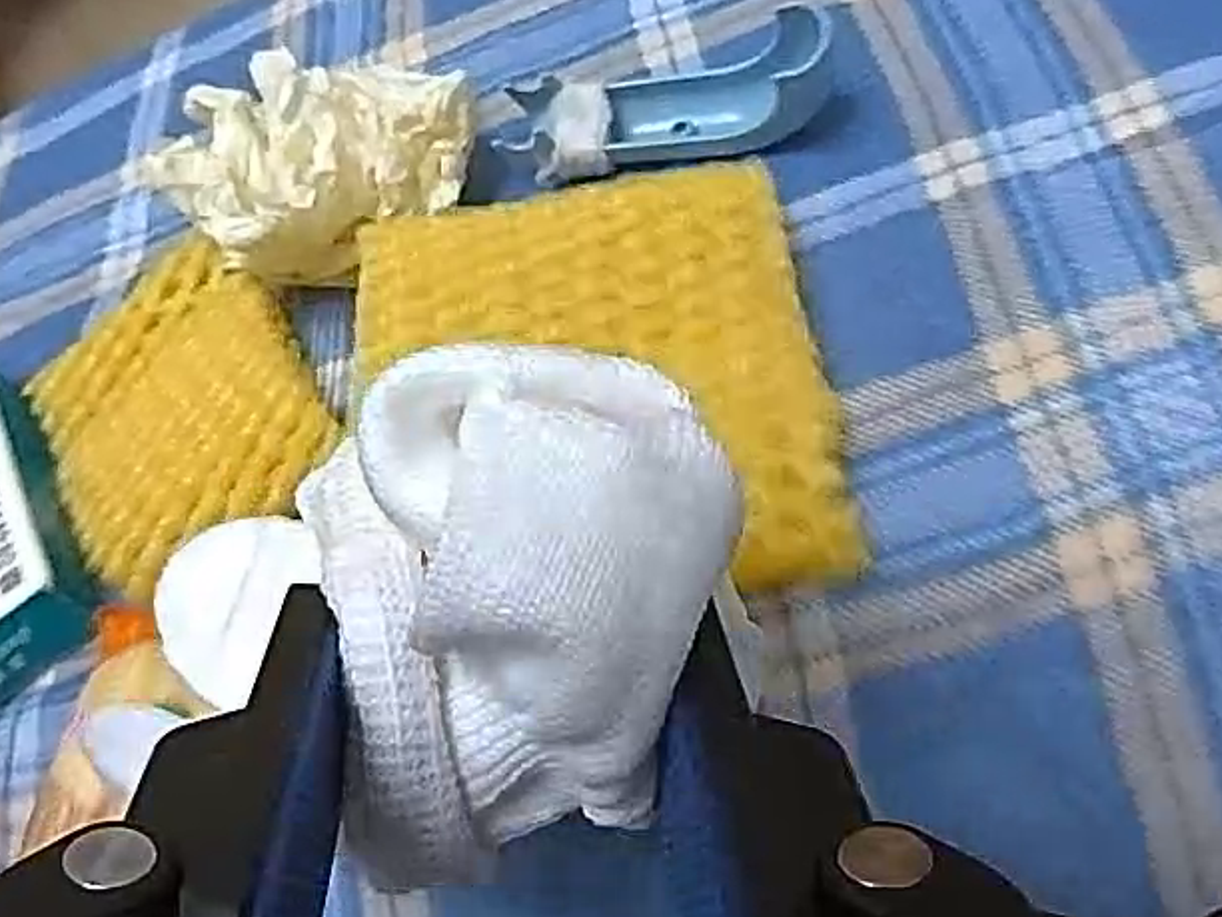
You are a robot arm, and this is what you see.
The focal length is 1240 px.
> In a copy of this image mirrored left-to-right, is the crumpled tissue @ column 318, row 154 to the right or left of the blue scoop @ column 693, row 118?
right
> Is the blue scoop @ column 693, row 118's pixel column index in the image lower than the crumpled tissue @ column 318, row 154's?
no
